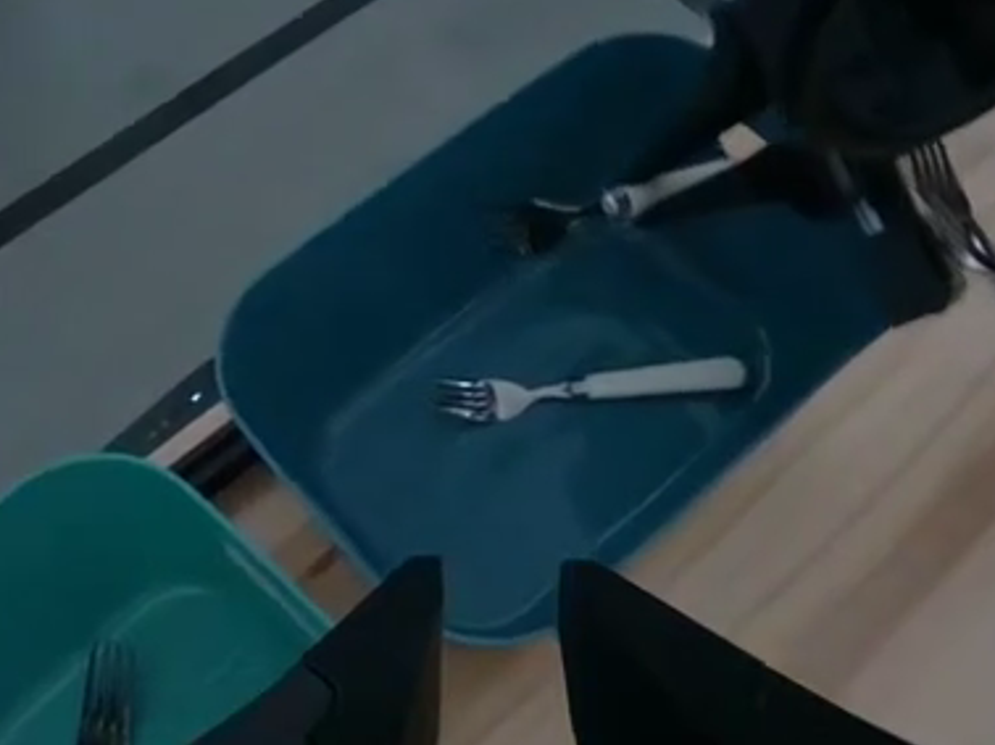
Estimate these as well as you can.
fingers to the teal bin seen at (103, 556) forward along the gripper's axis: 0.237 m
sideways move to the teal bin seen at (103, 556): left by 0.155 m
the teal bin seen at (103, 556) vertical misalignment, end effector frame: down by 0.111 m
